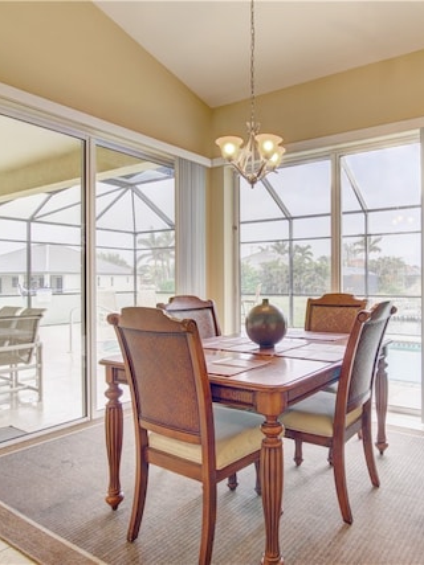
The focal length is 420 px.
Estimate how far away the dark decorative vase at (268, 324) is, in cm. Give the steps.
Endpoints: (249, 310), (281, 340)
Real size ≈ 24.7 cm
Size in pixels = √((281 - 249)² + (340 - 310)²) = 44 px
Distance from the camera = focal length × real size / size in pixels = 420 × 24.7 / 44 = 235.8 cm
